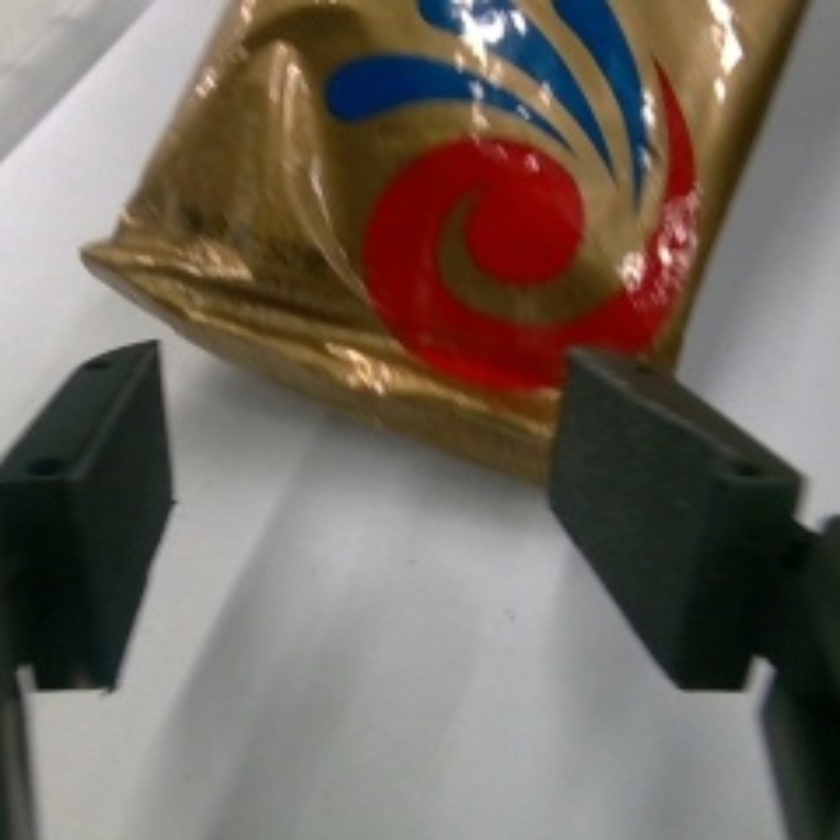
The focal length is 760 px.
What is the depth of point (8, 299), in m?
0.17
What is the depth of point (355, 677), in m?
0.12
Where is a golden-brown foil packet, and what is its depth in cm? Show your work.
Location: (421, 215)
Opposite edges: (201, 73), (705, 255)
Size in the image = sqrt((705 - 201)^2 + (255 - 73)^2) = 536 px
True size ≈ 8.3 cm
Depth = focal length * true size / size in the image = 760 * 8.3 / 536 = 11.8 cm
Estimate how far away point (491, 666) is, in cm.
11.8
